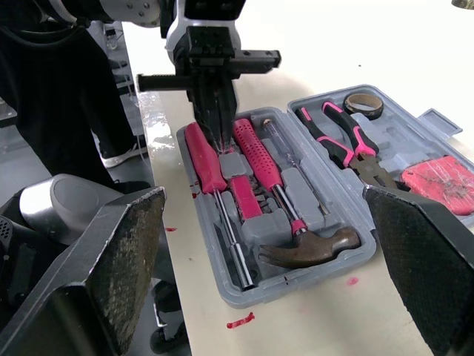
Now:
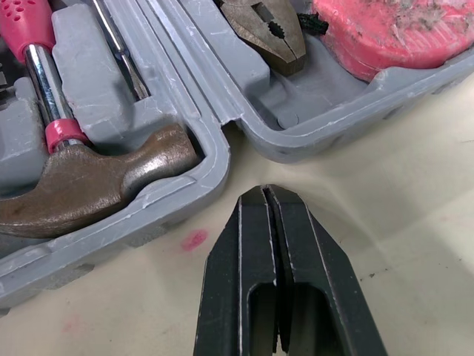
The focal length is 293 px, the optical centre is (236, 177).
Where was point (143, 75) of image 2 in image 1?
[325, 203]
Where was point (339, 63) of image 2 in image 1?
hidden
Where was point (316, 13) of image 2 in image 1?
[404, 182]
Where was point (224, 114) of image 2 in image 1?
[370, 226]
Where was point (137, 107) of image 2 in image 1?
[325, 217]
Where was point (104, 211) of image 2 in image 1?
[325, 259]
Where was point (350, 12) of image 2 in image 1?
[422, 186]
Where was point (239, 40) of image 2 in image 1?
hidden
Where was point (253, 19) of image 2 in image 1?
[374, 182]
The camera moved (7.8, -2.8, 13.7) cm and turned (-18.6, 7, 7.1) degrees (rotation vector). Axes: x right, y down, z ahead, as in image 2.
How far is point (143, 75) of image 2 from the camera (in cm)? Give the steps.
In image 1: (325, 203)
Lens distortion: small
Without the rotation = (325, 203) rotated by (18.6, -7, -7.1) degrees = (286, 98)
Parallax in x = 286 - 143 = 143 px
Pixels from centre = 286 - 236 = 50 px
Depth = (focal length · move right - pixels from centre · move ahead) / parallax = (293 · 7.8 - 50 · 13.7) / 143 = (2285.4 - 685) / 143 = 1600.4 / 143 = 11.2 cm
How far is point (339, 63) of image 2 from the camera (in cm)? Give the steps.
In image 1: hidden, so can't triangulate
Depth by eye ≈ 11.7 cm
